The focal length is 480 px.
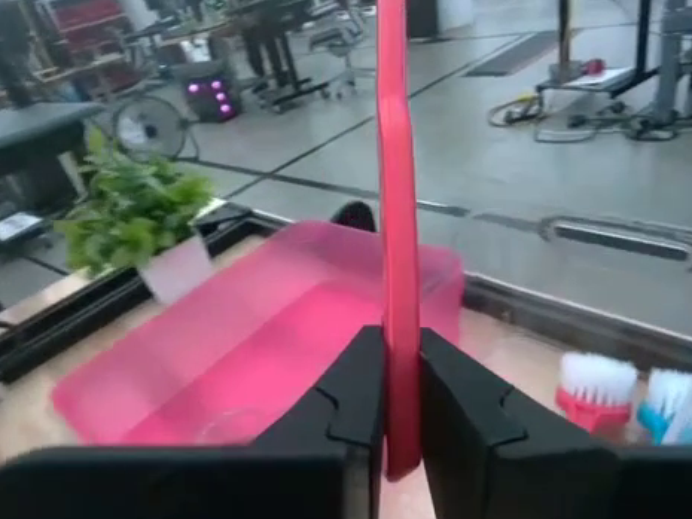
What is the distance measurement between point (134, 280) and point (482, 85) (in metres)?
4.041

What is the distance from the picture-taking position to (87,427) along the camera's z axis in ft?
1.086

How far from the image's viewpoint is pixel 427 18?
17.929 feet

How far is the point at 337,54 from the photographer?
198.66 inches

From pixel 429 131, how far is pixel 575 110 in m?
0.982

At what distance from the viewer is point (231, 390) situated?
0.393m

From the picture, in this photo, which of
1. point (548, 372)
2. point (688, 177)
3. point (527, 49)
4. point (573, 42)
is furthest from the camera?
point (527, 49)

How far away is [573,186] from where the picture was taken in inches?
94.82

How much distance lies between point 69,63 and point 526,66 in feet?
13.373

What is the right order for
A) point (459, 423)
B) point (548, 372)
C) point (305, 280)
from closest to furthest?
point (459, 423) → point (548, 372) → point (305, 280)

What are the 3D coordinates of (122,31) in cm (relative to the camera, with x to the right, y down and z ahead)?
(-211.9, -216.4, 461.1)

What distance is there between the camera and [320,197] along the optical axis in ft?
9.766

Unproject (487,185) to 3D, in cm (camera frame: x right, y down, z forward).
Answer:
(77.4, -40.5, 264.2)

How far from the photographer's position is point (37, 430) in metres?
0.412

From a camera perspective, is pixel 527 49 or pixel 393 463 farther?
pixel 527 49

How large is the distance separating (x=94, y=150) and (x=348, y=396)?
48.2cm

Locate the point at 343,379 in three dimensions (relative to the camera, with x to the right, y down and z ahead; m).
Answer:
(0.000, 0.019, 0.078)

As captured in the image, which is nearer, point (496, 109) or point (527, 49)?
point (496, 109)

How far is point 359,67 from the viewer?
202.37 inches

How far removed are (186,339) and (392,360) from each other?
34.7 centimetres

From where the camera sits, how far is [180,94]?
502.0cm

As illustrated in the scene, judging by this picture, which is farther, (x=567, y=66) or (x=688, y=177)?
(x=567, y=66)

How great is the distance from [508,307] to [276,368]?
0.636ft
